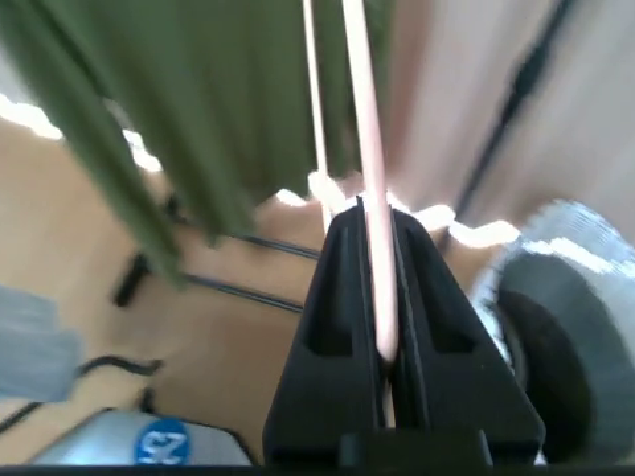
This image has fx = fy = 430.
Query: The spot at pixel [95, 388] — depth?
a: 49.3 centimeters b: 105.2 centimeters c: 224.4 centimeters
Result: b
Query: Q: distance between the spot at pixel [236, 255] and the spot at pixel [401, 58]?
a: 16.3 centimeters b: 64.2 centimeters c: 127.2 centimeters d: 32.4 centimeters
Result: b
Query: Q: distance between the spot at pixel [200, 394] and the spot at pixel [20, 27]?
a: 84.9 centimeters b: 131.1 centimeters
Result: a
Query: What is the Euclidean distance between the spot at pixel [64, 236] and the spot at pixel [95, 388]?
a: 81.2 centimeters b: 42.0 centimeters c: 21.7 centimeters
Result: b
Query: Please tell me whether the spot at pixel [20, 27] or the spot at pixel [236, 255] is farther from the camera.
a: the spot at pixel [236, 255] b: the spot at pixel [20, 27]
Result: a
